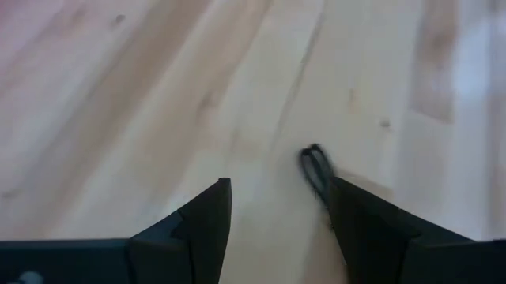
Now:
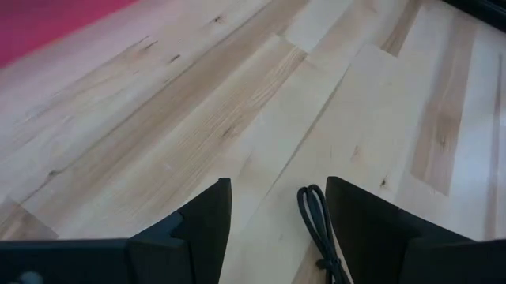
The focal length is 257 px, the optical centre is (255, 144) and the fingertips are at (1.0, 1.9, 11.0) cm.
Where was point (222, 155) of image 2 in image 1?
[206, 130]
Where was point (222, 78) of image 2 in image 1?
[183, 36]
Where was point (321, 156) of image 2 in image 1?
[316, 109]
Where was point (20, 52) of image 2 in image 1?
out of view
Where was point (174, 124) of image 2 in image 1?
[141, 104]
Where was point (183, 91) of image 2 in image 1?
[140, 61]
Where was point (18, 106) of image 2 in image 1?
out of view
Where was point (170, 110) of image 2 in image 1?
[132, 88]
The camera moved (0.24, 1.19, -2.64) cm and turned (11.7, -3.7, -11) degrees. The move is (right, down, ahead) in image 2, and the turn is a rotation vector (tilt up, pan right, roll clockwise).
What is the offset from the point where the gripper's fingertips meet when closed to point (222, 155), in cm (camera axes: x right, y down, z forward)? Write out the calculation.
Same point in image 1: (206, 130)
Lens distortion: small
With the camera's turn undone = (206, 130) rotated by (-11.7, 3.7, 11) degrees = (221, 175)
Parallax in y = 175 - 155 = 20 px
Pixels from centre = 175 - 144 = 31 px
Depth = (focal length * move down - pixels from centre * move ahead) / parallax = (257 * 1.19 - 31 * (-2.64)) / 20 = (305.83 - (-81.84)) / 20 = 387.67 / 20 = 19.4 cm
Right of the camera = (x - centre x) * depth / focal length = (222 - 255) * 19.4 / 257 = -2.5 cm
Down from the camera = (y - centre y) * depth / focal length = (155 - 144) * 19.4 / 257 = 0.8 cm
From the fingertips = (right, down, depth) - fingertips = (-2.5, 0.8, 19.4) - (1.0, 1.9, 11.0) = (-3.5, -1.1, 8.4) cm
Between the fingers? no
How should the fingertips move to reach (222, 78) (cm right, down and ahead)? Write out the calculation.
Same point in image 1: (183, 36)
Lens distortion: small
With the camera's turn undone = (183, 36) rotated by (-11.7, 3.7, 11) degrees = (220, 85)
Parallax in y = 85 - 78 = 7 px, too small to triangulate
Estimated depth ≈ 23.4 cm
Right of the camera = (x - centre x) * depth / focal length = (222 - 255) * 23.4 / 257 = -3.0 cm
Down from the camera = (y - centre y) * depth / focal length = (78 - 144) * 23.4 / 257 = -6.0 cm
From the fingertips = (right, down, depth) - fingertips = (-3.0, -6.0, 23.4) - (1.0, 1.9, 11.0) = (-4.0, -7.9, 12.4) cm
Between the fingers? no
